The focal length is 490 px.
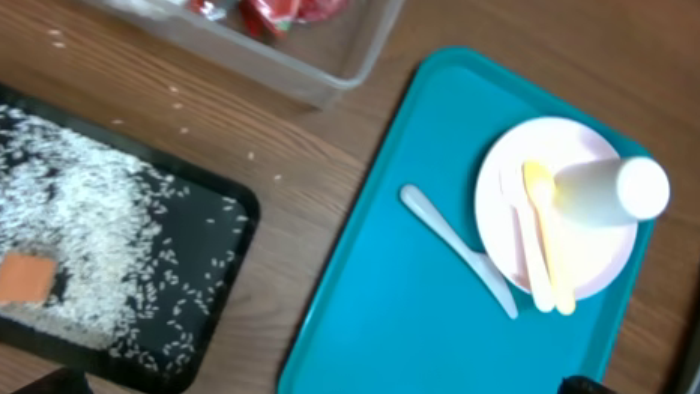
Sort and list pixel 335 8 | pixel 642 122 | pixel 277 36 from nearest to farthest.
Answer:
pixel 277 36 → pixel 335 8 → pixel 642 122

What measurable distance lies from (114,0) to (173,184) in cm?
15.8

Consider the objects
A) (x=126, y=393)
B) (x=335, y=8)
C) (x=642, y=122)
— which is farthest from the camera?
(x=642, y=122)

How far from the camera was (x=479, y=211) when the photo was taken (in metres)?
0.482

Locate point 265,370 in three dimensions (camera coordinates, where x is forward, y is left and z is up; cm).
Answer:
(43.3, 7.8, -15.8)

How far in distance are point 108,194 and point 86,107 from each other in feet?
0.268

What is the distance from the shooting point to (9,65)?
1.360 ft

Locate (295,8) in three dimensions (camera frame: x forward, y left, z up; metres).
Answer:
(0.457, 0.051, 0.174)

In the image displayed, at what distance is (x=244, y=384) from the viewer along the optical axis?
1.402ft

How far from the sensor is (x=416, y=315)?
0.472 metres

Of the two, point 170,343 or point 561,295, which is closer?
point 170,343

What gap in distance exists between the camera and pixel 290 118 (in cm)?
47.1

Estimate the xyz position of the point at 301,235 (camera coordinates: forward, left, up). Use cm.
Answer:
(45.8, 4.7, -3.6)

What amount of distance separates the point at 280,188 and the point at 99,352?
21.2cm

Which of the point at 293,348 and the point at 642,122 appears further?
the point at 642,122

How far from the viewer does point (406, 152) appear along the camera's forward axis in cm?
49.0

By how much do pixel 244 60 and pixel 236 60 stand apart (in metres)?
0.014

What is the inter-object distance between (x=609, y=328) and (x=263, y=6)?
18.29 inches

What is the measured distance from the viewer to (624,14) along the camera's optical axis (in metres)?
0.581

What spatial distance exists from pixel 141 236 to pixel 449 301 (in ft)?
0.971

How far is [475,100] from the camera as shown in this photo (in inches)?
20.33

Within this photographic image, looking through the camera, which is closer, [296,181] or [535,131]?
[296,181]

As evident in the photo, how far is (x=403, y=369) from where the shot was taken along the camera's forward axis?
462 millimetres
